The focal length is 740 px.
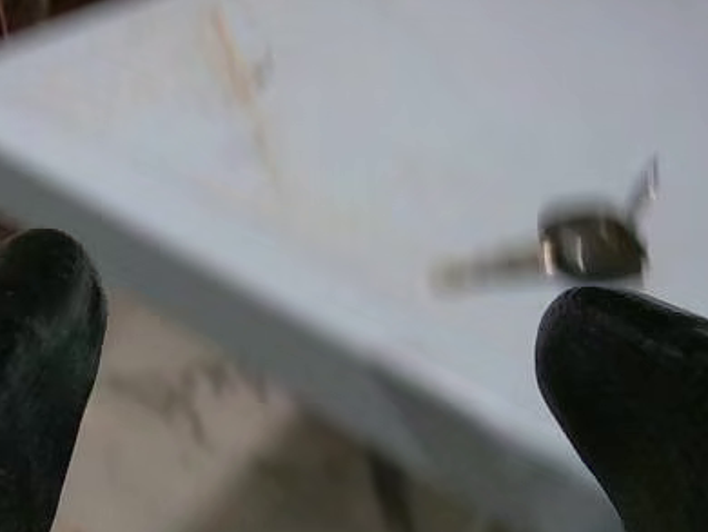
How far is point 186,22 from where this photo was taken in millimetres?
404

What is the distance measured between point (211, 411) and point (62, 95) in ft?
2.470

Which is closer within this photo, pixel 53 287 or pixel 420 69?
pixel 53 287

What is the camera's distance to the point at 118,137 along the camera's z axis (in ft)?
1.011

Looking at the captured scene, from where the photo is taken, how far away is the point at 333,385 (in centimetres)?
24.3

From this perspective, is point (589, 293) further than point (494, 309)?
No

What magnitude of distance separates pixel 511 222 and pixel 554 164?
53mm

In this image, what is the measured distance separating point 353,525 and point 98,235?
0.730 metres

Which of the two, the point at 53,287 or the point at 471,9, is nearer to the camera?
the point at 53,287

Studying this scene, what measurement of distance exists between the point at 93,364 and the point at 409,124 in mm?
267

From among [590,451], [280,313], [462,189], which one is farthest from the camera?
[462,189]

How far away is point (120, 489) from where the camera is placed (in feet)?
3.032

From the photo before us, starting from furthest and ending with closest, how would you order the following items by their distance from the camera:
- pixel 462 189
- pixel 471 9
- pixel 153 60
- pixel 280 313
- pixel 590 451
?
pixel 471 9 → pixel 153 60 → pixel 462 189 → pixel 280 313 → pixel 590 451

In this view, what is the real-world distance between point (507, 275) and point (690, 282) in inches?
2.63

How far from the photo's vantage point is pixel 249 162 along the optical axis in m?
0.305

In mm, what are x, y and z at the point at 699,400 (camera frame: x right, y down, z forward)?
(34, 13, 77)

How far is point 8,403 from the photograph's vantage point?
2.54 inches

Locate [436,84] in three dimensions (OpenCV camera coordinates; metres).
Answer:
(0.041, -0.092, 0.378)

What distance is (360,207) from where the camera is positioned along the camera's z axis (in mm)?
289

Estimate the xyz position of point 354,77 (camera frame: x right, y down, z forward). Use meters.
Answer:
(0.000, -0.096, 0.375)

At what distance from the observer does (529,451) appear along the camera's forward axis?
211mm

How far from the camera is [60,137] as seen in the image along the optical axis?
0.303m

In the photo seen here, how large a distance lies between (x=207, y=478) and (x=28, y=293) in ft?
3.025
